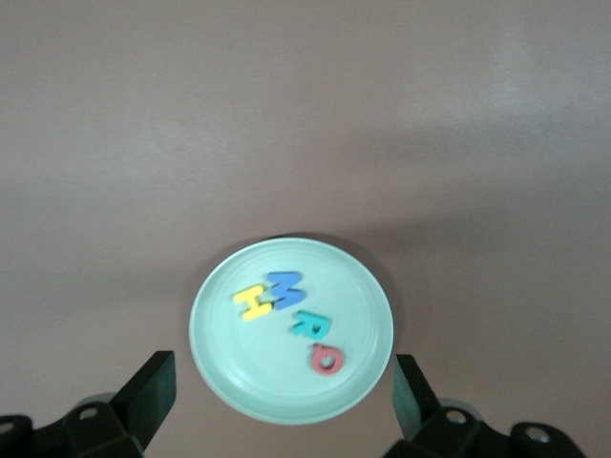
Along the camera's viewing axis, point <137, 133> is thirty-five centimetres out.
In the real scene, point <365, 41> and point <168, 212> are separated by twenty-four centimetres, point to point.
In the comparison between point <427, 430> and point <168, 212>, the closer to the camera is point <427, 430>.
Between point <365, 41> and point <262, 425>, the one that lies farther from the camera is point <262, 425>.
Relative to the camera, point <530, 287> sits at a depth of thirty-eight centimetres.
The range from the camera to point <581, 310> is thirty-nine centimetres.
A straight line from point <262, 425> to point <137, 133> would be thirty-four centimetres long.
